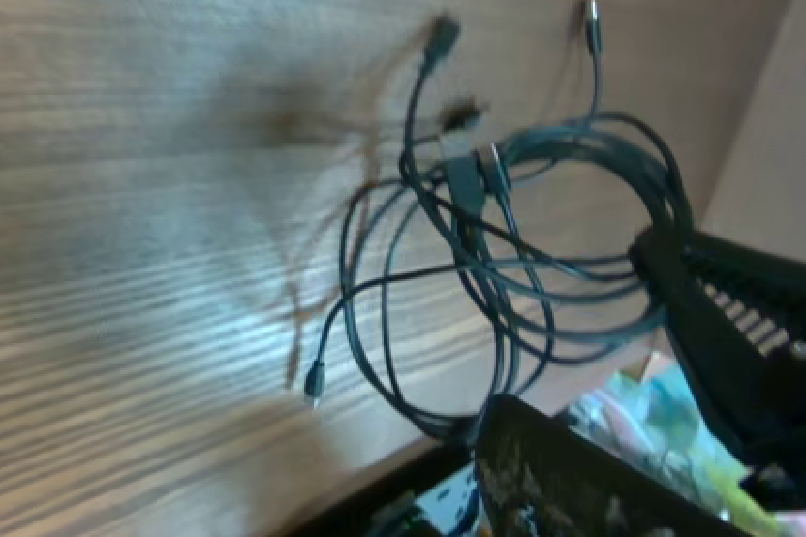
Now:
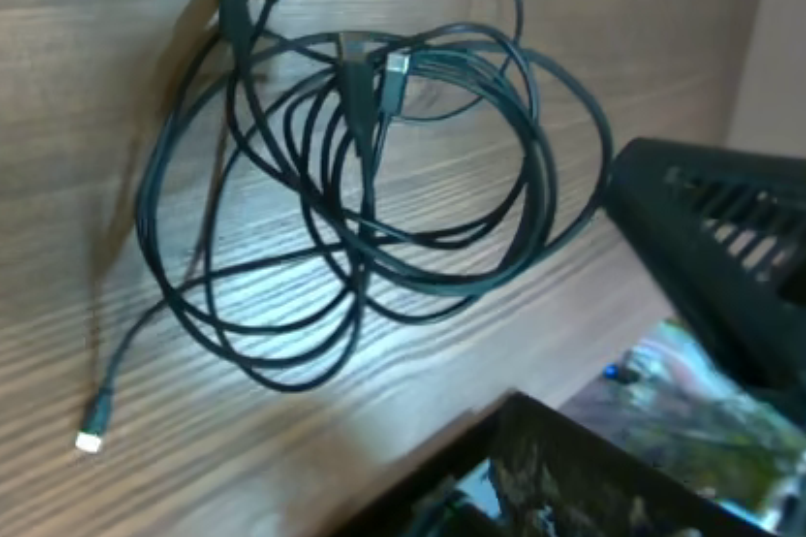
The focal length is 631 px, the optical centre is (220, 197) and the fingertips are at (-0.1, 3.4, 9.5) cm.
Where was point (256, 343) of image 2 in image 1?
[258, 338]
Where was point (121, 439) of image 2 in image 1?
[118, 412]
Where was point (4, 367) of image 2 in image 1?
[21, 327]
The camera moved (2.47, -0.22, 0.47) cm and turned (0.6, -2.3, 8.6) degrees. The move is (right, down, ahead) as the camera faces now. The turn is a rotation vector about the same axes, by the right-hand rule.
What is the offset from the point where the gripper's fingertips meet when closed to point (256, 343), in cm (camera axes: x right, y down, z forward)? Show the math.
Match in image 1: (258, 338)
Lens distortion: small
With the camera's turn undone = (258, 338) rotated by (-0.6, 2.3, -8.6) degrees = (305, 336)
Disparity in x = 305 − 256 = 49 px
Pixels from centre = 305 − 220 = 85 px
Depth = (focal length × move right − pixels from centre × move ahead) / disparity = (631 × 2.47 − 85 × 0.47) / 49 = (1558.57 − 39.95) / 49 = 1518.62 / 49 = 31.0 cm
Right of the camera = (x − centre x) × depth / focal length = (256 − 220) × 31.0 / 631 = 1.8 cm
Down from the camera = (y − centre y) × depth / focal length = (343 − 197) × 31.0 / 631 = 7.2 cm
Offset = (right, down, depth) − fingertips = (1.8, 7.2, 31.0) − (-0.1, 3.4, 9.5) = (1.9, 3.8, 21.5) cm
If I closed now, would that point be between the fingertips? no
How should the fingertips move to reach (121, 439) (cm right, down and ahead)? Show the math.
Match in image 1: (118, 412)
Lens distortion: small
With the camera's turn undone = (118, 412) rotated by (-0.6, 2.3, -8.6) degrees = (177, 429)
Disparity in x = 177 − 121 = 56 px
Pixels from centre = 177 − 220 = -43 px
Depth = (focal length × move right − pixels from centre × move ahead) / disparity = (631 × 2.47 − (-43) × 0.47) / 56 = (1558.57 − (-20.21)) / 56 = 1578.78 / 56 = 28.2 cm
Right of the camera = (x − centre x) × depth / focal length = (121 − 220) × 28.2 / 631 = -4.4 cm
Down from the camera = (y − centre y) × depth / focal length = (439 − 197) × 28.2 / 631 = 10.8 cm
Offset = (right, down, depth) − fingertips = (-4.4, 10.8, 28.2) − (-0.1, 3.4, 9.5) = (-4.3, 7.4, 18.7) cm
If I closed now, would that point be between the fingertips? no
